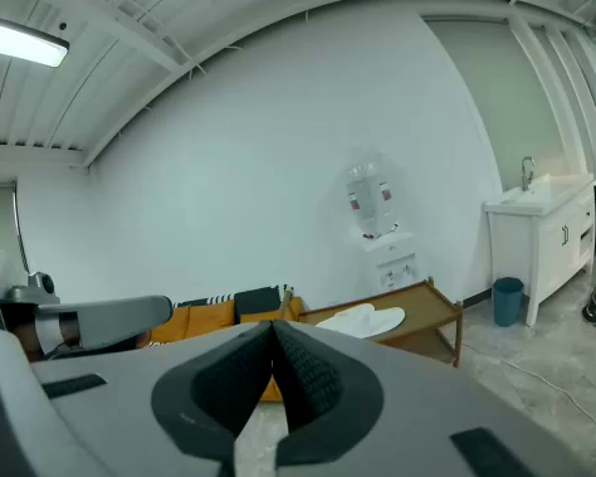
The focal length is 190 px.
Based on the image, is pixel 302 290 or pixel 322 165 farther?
pixel 302 290

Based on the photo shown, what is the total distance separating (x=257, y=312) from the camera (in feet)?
4.754

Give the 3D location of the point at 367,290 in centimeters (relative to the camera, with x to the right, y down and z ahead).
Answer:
(53.0, 38.9, 140.2)

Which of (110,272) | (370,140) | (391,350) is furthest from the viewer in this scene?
(110,272)

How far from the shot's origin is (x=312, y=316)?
898 mm

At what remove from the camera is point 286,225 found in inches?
55.95

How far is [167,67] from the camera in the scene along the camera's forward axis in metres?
1.062

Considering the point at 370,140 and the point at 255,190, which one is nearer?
the point at 370,140

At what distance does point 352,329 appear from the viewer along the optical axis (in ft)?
2.374

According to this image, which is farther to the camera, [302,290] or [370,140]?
[302,290]

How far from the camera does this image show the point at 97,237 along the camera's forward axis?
1848 mm

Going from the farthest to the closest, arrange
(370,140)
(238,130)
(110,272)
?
(110,272)
(238,130)
(370,140)

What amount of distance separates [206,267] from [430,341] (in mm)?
1655

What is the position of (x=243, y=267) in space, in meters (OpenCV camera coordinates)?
(-0.454, 0.247, 1.535)

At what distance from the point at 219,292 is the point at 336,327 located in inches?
48.51

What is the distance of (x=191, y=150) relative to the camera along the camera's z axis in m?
1.438

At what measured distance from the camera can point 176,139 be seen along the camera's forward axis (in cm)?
144.3

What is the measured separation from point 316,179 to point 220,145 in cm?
85.2

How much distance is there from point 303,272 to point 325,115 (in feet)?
3.898

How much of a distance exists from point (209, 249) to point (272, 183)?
0.810 metres

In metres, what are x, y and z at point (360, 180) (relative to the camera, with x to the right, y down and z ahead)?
(0.367, -0.332, 1.067)

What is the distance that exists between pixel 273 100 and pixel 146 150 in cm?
145.5

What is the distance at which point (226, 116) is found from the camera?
134.2 centimetres
